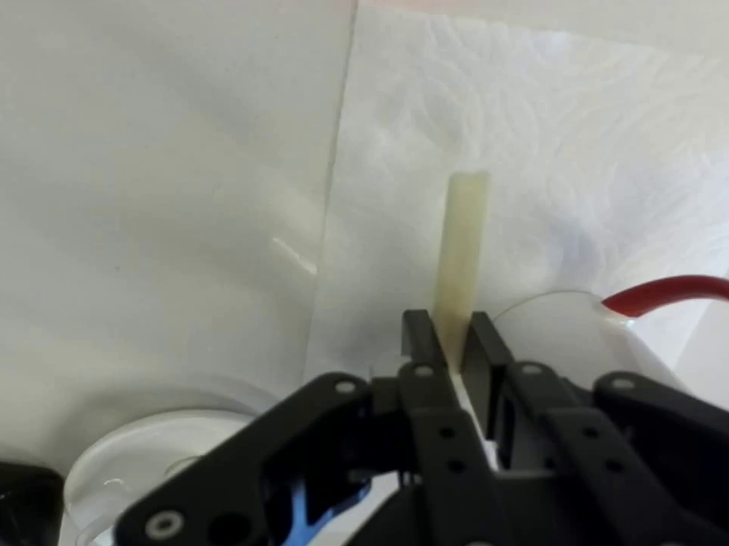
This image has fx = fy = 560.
The vector from the surface at x=563, y=155 to the surface at x=231, y=397 has a length of 7 inches.
A straight line from the surface at x=233, y=398 to the surface at x=327, y=342 would be 2 inches long.
Along the camera's viewing axis, the surface at x=231, y=397 is 10 inches out.
Measured in 3D, the distance from the surface at x=358, y=67 to the surface at x=623, y=356 is 5 inches.
Of the surface at x=233, y=398 and the surface at x=623, y=356, the lower depth value goes to the surface at x=623, y=356.
When the surface at x=358, y=67 and the surface at x=422, y=518 are compared by distance to the camera, the closer is the surface at x=422, y=518.
In camera coordinates, the surface at x=327, y=342 has a depth of 10 inches.
The surface at x=563, y=155 has a depth from the camera of 8 inches.
